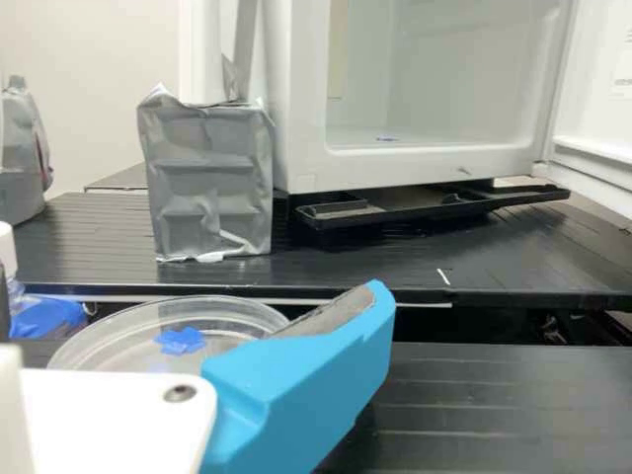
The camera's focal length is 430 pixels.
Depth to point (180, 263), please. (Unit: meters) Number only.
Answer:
0.321
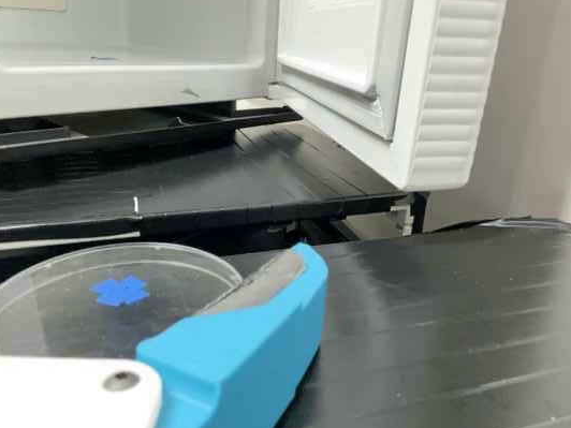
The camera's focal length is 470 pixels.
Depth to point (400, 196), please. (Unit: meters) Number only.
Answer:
0.336
